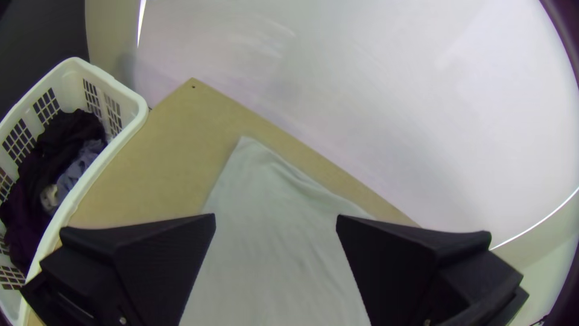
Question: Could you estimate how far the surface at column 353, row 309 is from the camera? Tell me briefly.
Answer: The depth of the surface at column 353, row 309 is 0.300 m.

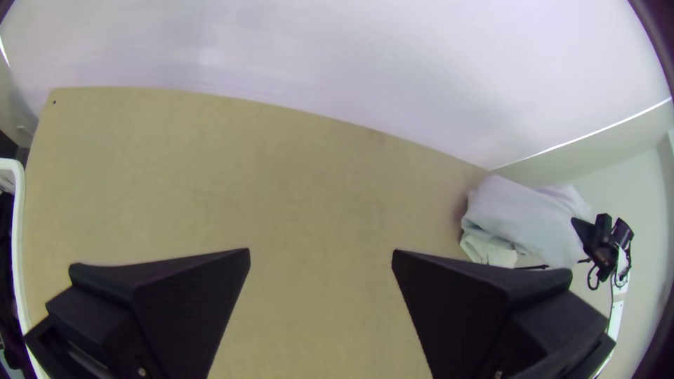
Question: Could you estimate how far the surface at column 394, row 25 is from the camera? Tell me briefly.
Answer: The depth of the surface at column 394, row 25 is 0.308 m.

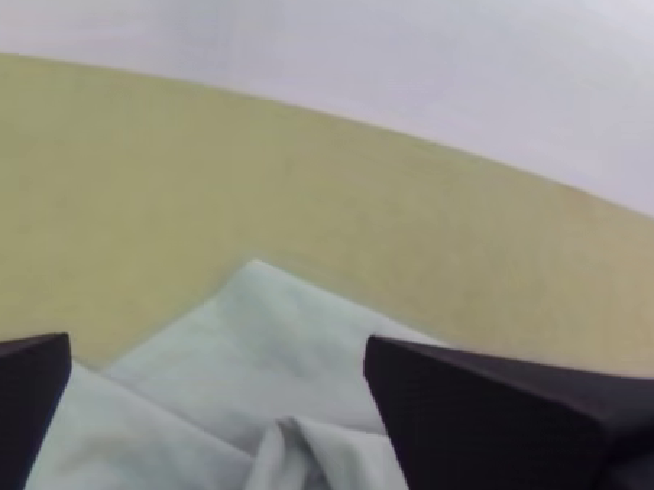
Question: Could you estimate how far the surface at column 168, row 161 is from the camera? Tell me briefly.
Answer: The depth of the surface at column 168, row 161 is 0.337 m.

